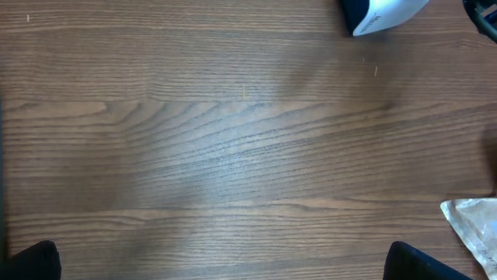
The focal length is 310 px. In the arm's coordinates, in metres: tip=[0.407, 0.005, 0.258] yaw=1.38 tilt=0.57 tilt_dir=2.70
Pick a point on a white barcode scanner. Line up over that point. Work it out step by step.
White barcode scanner: at (381, 1)
Spot straight below the gripper: (179, 201)
Gap right in the image ≈ 0.220 m
Gap up in the image ≈ 0.229 m
Image right, in the arm's axes = (cos(yaw), sin(yaw)) = (cos(1.38), sin(1.38)) = (0.190, 0.982)
Image up, in the arm's axes = (-sin(yaw), cos(yaw)) = (-0.982, 0.190)
Move = gap right · image right + gap up · image up = 0.220 · (0.190, 0.982) + 0.229 · (-0.982, 0.190) = (-0.183, 0.260) m
Goal = tip + move = (0.407, 0.005) + (-0.183, 0.260) = (0.224, 0.265) m
Length of the move = √((-0.183)² + 0.260²) = 0.318 m
Lined up to begin with (within 0.02 m)? 0.318 ≥ 0.02, so no
